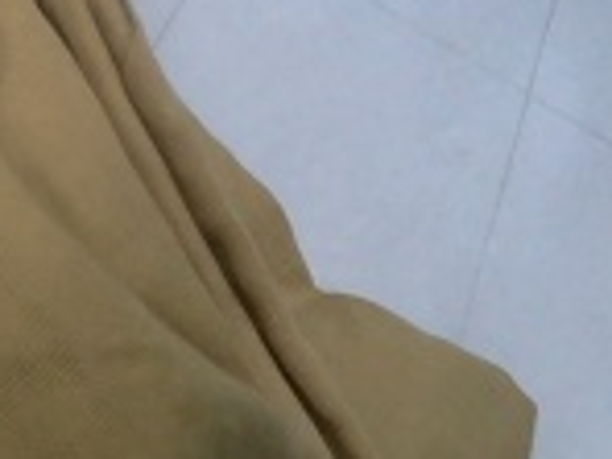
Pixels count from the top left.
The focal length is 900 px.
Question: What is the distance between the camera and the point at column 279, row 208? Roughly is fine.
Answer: 19 cm

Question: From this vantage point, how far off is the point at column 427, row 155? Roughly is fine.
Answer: 23 cm

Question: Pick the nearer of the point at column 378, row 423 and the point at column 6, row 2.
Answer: The point at column 6, row 2

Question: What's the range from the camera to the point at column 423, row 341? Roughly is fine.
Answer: 18 cm

